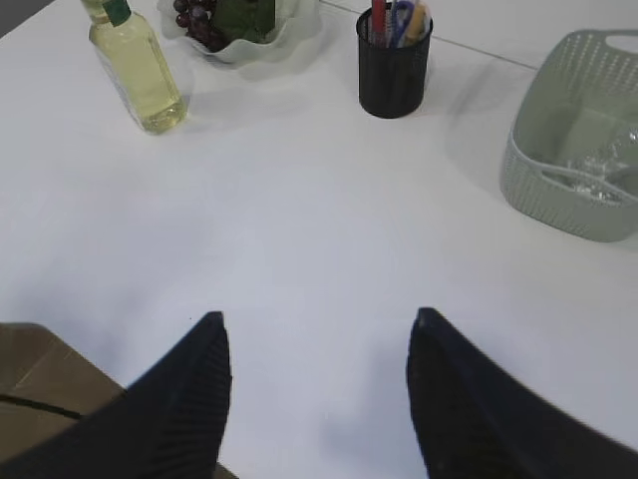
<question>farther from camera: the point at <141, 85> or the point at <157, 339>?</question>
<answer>point at <141, 85></answer>
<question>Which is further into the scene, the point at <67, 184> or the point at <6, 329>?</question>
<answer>point at <67, 184></answer>
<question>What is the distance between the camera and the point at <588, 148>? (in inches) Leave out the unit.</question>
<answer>21.1</answer>
